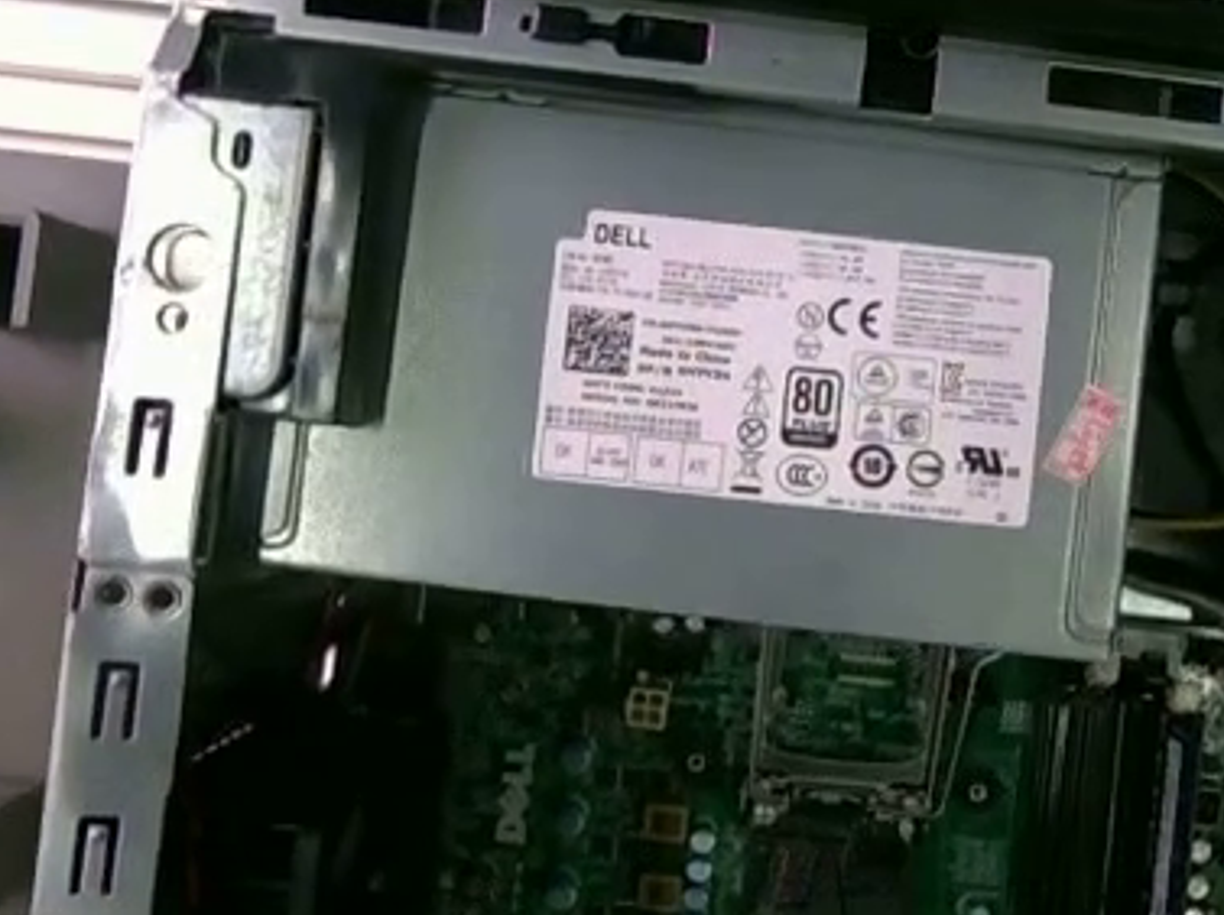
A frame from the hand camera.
> Need the big grey metal box's length. (in cm) Reply in plain English.
The physical length of the big grey metal box comes to roughly 11.4 centimeters.
> How wide is the big grey metal box, so I know how far to open the claw (cm)? Reply in plain English.
The true width of the big grey metal box is 7.8 centimeters.
> How far does the big grey metal box lie from the point of view of this shot (cm)? Reply in plain English.
The camera sees the big grey metal box at a depth of 20.1 centimeters.
